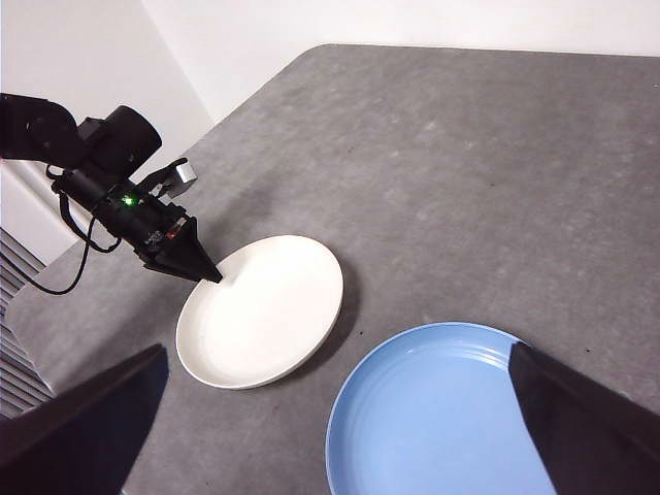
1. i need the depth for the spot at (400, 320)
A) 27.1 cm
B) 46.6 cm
B) 46.6 cm
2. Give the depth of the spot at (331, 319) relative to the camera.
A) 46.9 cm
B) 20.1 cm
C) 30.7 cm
A) 46.9 cm
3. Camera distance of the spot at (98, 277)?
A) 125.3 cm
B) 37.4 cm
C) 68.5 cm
C) 68.5 cm
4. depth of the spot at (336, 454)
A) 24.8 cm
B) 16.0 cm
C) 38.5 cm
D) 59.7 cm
C) 38.5 cm
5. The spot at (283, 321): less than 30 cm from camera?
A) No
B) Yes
A) No
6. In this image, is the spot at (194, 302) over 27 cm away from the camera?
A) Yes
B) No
A) Yes
